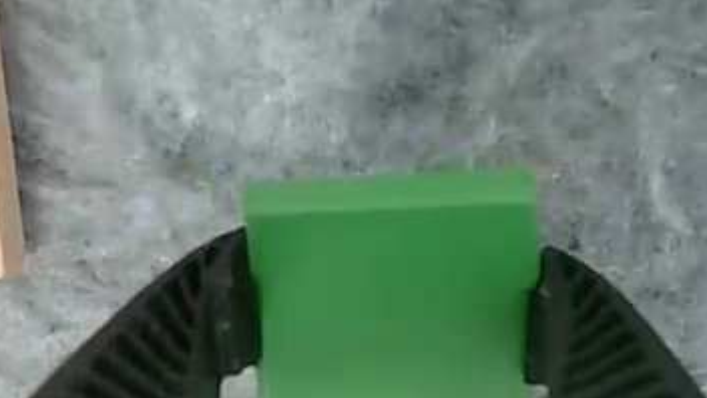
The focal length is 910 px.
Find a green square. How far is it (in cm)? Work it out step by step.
Location: (396, 282)
Endpoints: (262, 317), (525, 306)
Span in the image = sqrt((525 - 262)**2 + (317 - 306)**2) = 263 px
True span ~ 3.6 cm
Depth = focal length * true span / span in the image = 910 * 3.6 / 263 = 12.5 cm
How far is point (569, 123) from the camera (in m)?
0.156
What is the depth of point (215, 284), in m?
0.116
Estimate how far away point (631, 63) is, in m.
0.154
